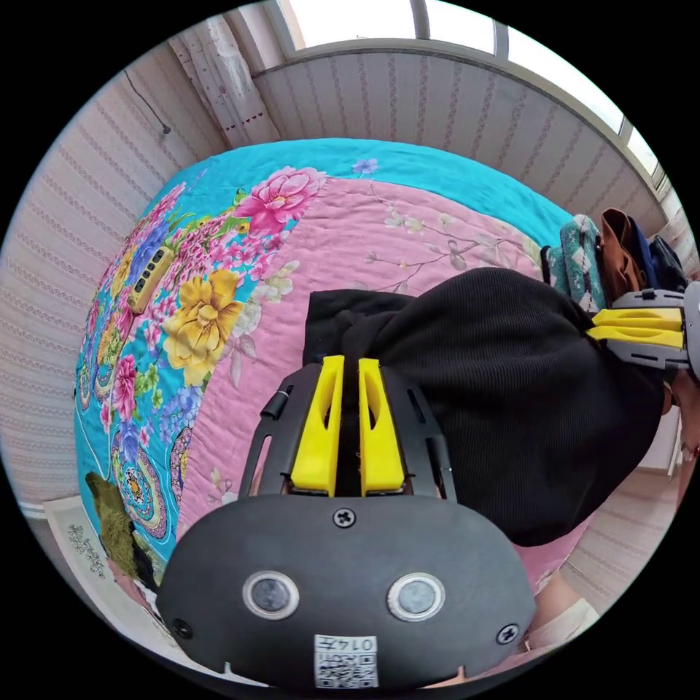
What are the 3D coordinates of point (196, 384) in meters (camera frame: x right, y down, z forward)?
(-0.271, 0.047, 0.291)

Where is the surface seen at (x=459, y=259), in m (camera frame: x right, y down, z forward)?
(0.166, -0.151, 0.272)

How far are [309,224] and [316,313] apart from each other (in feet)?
0.717

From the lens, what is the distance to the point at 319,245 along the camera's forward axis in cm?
31.4

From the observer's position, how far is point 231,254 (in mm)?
340

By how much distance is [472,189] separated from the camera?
0.297 metres

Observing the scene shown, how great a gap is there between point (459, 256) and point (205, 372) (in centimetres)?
45.7

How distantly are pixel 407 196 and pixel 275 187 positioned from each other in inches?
12.18

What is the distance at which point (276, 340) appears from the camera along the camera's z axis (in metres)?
0.286

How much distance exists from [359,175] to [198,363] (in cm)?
49.3

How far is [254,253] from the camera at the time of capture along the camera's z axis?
334 mm

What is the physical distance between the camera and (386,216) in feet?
0.997

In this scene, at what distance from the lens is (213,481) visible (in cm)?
25.4

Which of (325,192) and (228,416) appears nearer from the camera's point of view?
(228,416)

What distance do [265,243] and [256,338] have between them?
0.634 feet

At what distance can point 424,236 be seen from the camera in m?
0.286

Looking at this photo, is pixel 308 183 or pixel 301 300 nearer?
pixel 301 300

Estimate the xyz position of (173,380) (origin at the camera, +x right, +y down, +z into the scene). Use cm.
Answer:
(-34.5, 4.4, 30.1)

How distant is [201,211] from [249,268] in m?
0.347

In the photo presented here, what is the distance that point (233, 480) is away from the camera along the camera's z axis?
9.77 inches
